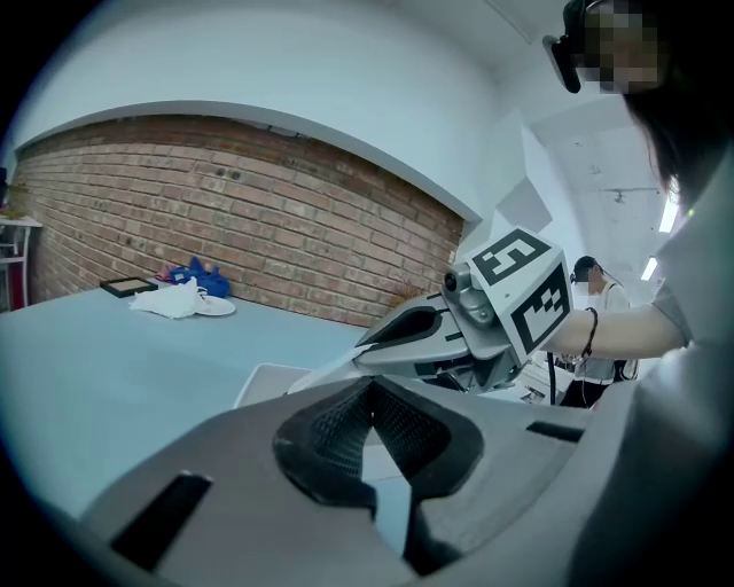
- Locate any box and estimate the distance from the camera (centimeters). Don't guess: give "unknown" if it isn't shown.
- (x=266, y=384), 17.7 cm
